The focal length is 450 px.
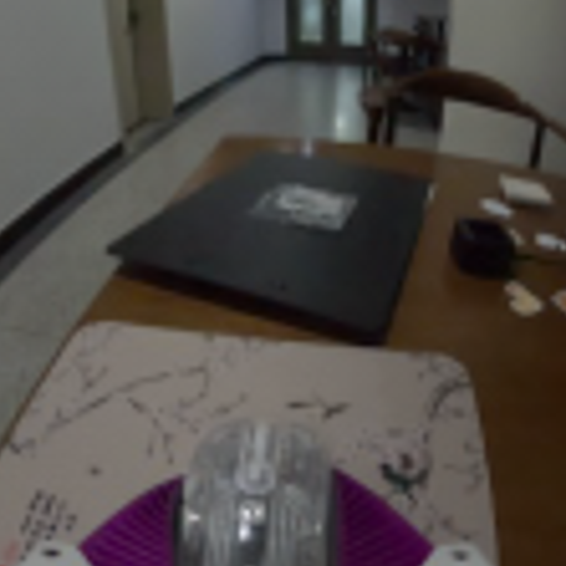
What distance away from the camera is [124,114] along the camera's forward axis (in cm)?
304.5

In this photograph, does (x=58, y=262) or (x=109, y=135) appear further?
(x=109, y=135)

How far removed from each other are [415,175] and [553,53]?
1.176 meters

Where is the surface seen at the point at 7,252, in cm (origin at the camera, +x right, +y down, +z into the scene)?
(-129.4, -17.0, 182.3)

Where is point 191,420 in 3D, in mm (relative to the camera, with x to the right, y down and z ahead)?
(-49, 74, 228)

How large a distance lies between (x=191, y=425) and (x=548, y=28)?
5.271ft

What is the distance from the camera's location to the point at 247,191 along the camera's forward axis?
45.5cm

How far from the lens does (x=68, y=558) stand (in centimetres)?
9.1

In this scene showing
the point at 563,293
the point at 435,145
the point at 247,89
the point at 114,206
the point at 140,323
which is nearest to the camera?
the point at 140,323

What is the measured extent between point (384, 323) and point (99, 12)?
9.051 ft

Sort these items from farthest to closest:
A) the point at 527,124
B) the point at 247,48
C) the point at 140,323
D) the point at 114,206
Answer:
1. the point at 247,48
2. the point at 114,206
3. the point at 527,124
4. the point at 140,323

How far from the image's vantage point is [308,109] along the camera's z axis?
3.884 m

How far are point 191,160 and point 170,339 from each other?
2645mm

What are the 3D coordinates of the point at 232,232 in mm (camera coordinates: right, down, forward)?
(-43, -44, 376)

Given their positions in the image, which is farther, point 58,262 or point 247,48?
point 247,48

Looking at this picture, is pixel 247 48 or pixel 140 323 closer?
pixel 140 323

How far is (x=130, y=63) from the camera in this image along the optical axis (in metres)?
3.003

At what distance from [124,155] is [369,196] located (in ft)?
9.105

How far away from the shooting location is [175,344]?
0.279m

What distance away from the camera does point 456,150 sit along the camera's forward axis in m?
1.747

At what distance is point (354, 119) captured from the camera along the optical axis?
3.668m

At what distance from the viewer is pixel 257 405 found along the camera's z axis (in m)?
0.239

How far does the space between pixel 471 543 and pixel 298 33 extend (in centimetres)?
691.6
